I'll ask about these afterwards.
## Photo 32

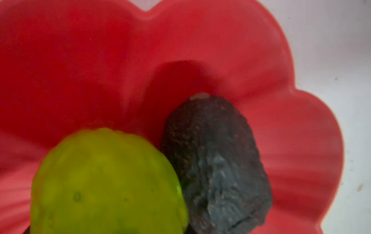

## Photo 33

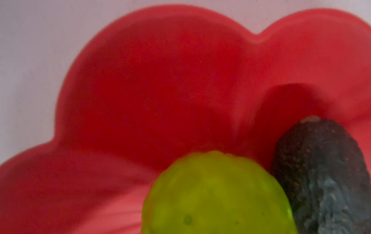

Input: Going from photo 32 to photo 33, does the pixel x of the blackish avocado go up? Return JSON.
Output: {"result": "yes"}
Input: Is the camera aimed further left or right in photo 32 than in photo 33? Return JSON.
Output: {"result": "right"}
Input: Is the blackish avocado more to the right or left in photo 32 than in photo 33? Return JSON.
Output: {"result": "left"}
